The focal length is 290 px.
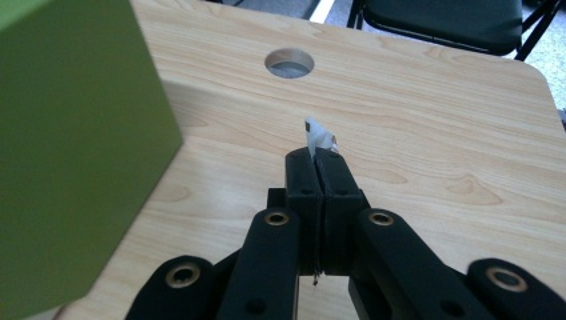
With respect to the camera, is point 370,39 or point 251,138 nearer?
point 251,138

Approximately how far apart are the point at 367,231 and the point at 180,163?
18.1 cm

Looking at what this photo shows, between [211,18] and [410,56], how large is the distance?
0.755 ft

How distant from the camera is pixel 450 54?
1.017ft

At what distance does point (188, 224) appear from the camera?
0.193 m

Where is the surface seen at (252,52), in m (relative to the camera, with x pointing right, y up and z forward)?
(-0.031, 0.112, 0.303)

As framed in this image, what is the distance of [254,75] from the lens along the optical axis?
283 mm

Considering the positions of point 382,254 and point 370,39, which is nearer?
point 382,254

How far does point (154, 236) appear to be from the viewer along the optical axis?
0.188 metres

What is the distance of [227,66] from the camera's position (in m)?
0.290

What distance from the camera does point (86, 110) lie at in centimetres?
13.4

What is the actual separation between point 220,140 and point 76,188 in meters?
0.110

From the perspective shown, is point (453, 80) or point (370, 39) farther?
point (370, 39)

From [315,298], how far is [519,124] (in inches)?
9.25

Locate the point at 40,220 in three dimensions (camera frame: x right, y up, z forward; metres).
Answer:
(-0.107, -0.027, 0.127)

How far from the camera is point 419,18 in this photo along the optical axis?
75.2 cm

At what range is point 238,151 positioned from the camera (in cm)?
22.8

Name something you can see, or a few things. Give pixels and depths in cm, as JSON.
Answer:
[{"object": "green lid", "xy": [66, 134], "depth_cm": 12.7}]
